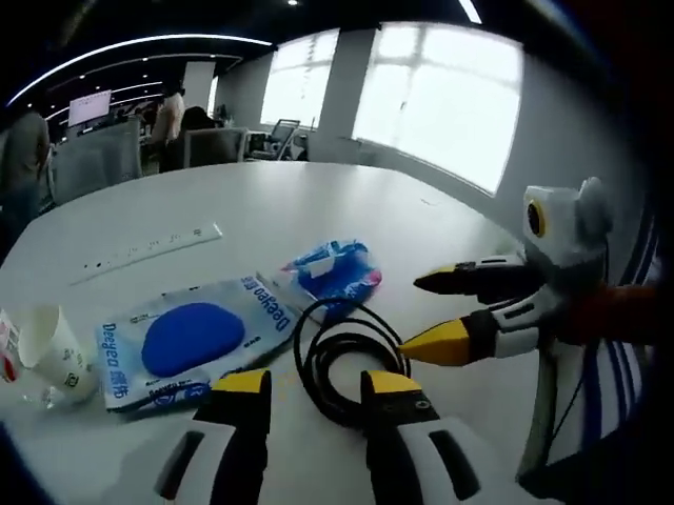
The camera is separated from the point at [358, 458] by 0.136 metres.
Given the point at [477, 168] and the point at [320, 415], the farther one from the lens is the point at [477, 168].
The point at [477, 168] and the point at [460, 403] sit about 2.239 metres from each other.
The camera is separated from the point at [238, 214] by 0.442 metres.
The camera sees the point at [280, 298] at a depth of 0.256 metres.
